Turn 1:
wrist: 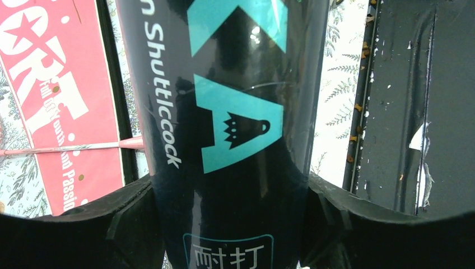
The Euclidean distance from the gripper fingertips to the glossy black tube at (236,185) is seventy-eight millimetres.
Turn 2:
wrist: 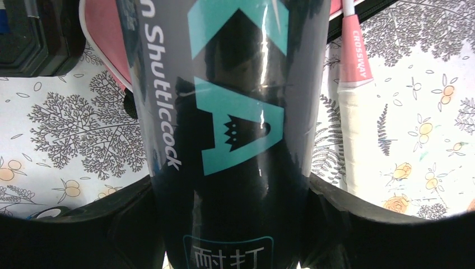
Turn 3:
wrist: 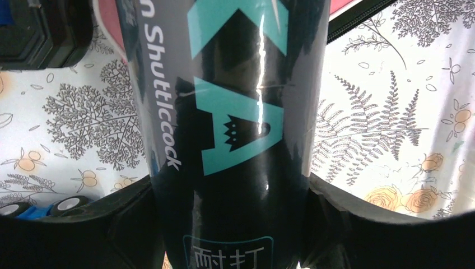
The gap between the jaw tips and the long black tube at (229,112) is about ninety-one millimetres.
